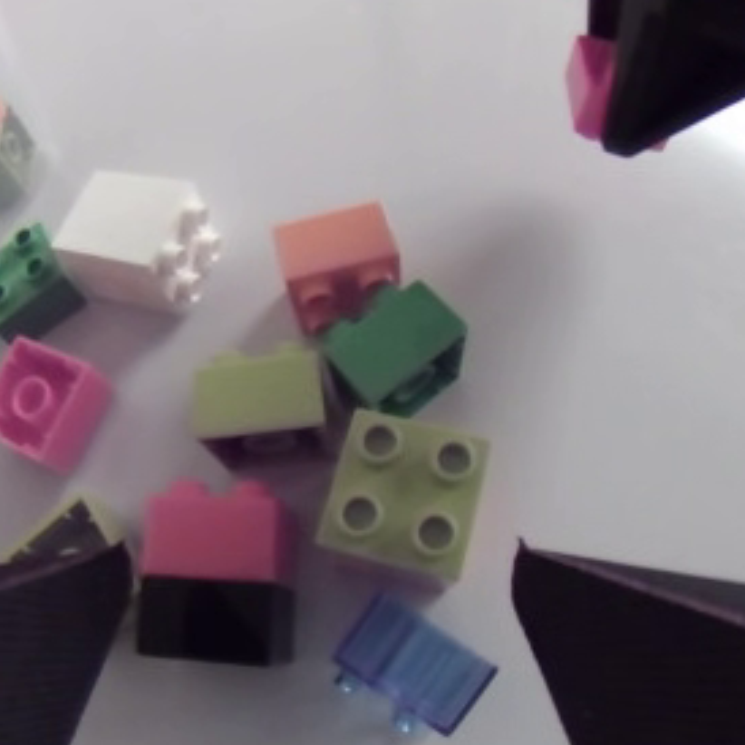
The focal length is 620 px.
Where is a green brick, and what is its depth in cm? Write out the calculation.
Pixel: (409, 474)
Edges: (335, 475), (474, 513)
Size in pixels = √((474 − 335)² + (513 − 475)²) = 144 px
True size ≈ 3.0 cm
Distance = focal length × true size ÷ size in pixels = 620 × 3.0 ÷ 144 = 12.9 cm
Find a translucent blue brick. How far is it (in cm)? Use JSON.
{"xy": [403, 656], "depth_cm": 12.3}
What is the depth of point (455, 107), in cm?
21.4
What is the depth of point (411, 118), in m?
0.214
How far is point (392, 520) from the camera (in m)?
0.126
